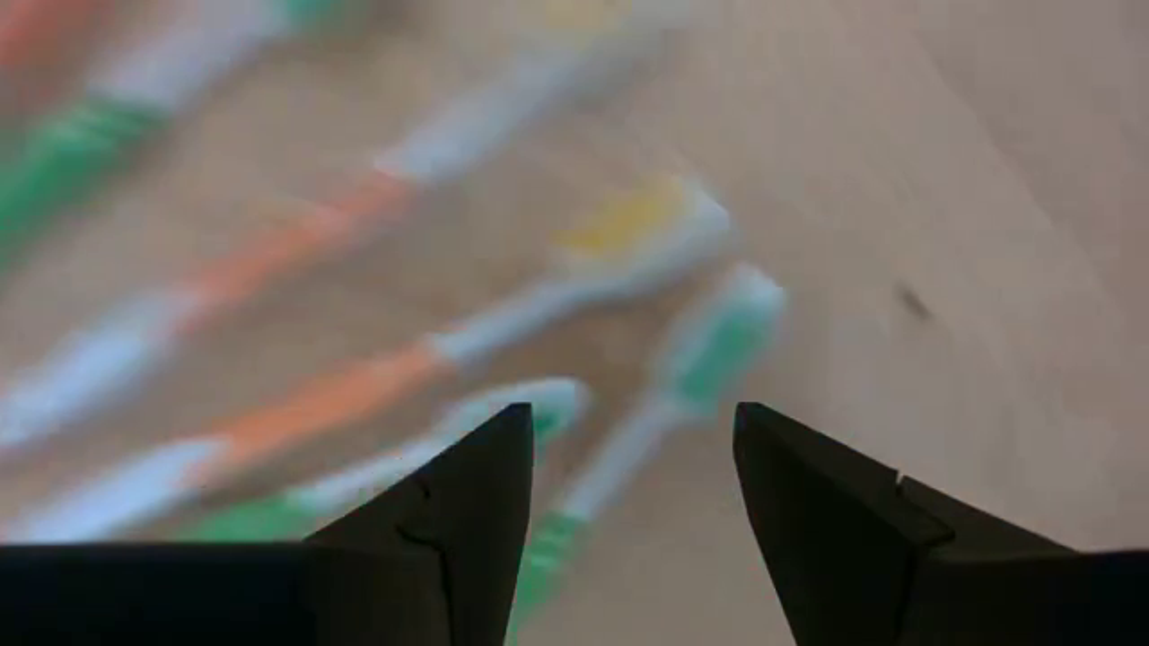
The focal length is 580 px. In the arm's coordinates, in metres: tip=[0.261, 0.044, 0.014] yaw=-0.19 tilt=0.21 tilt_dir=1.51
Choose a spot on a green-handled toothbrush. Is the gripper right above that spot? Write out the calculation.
Green-handled toothbrush: at (720, 340)
Spot straight below the gripper: (627, 393)
Gap right in the image ~ 0.021 m
Gap up in the image ~ 0.012 m
Image right, in the arm's axes = (cos(yaw), sin(yaw)) = (cos(-0.19), sin(-0.19)) = (0.982, -0.189)
Image up, in the arm's axes = (-sin(yaw), cos(yaw)) = (0.189, 0.982)
Move = gap right * image right + gap up * image up = 0.021 * (0.982, -0.189) + 0.012 * (0.189, 0.982) = (0.023, 0.008) m
Target = tip + move = (0.261, 0.044) + (0.023, 0.008) = (0.284, 0.052) m
Distance to move = sqrt(0.023**2 + 0.008**2) = 0.024 m
Lined up (within 0.02 m)? 0.024 >= 0.02, so no
